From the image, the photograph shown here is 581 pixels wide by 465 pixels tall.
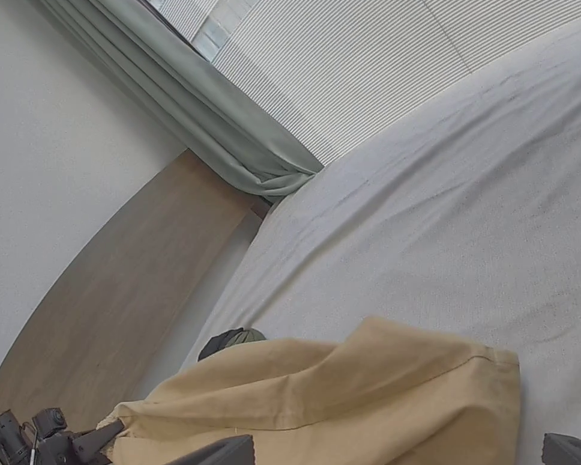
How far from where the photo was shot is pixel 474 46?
2.971ft

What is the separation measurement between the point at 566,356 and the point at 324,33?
4.254 ft

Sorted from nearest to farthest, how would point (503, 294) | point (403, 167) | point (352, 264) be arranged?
1. point (503, 294)
2. point (352, 264)
3. point (403, 167)

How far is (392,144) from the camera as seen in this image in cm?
85.4

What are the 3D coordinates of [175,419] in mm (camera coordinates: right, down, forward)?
(-131, 184, 294)

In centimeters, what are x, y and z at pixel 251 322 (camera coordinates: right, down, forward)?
(-9.4, 20.0, 71.2)

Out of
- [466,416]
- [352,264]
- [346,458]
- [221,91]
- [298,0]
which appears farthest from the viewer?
[221,91]

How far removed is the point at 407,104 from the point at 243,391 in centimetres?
119.2

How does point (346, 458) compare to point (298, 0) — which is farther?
point (298, 0)

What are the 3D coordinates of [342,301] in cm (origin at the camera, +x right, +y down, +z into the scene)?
(7.6, 10.4, 46.4)

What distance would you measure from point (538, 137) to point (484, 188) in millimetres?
119

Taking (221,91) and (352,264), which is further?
(221,91)

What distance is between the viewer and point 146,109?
138.5 cm

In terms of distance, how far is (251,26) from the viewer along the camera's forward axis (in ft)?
3.984

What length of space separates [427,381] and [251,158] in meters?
1.298

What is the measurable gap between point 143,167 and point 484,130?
50.47 inches

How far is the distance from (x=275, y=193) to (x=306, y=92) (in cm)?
44.3

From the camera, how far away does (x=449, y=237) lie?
0.361 m

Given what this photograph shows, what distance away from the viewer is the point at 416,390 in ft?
0.545

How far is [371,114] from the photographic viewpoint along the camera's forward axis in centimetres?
123.4

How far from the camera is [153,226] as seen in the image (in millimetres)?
1200

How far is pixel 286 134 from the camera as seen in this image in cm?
135.0

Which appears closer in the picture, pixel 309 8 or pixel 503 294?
pixel 503 294
